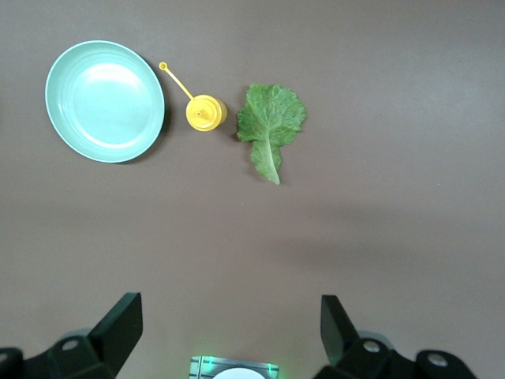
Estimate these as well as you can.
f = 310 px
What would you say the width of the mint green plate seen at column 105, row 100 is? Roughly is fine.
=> 20 cm
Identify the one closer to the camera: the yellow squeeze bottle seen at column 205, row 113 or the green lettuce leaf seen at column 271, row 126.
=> the yellow squeeze bottle
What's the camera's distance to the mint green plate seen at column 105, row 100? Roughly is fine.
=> 53 cm
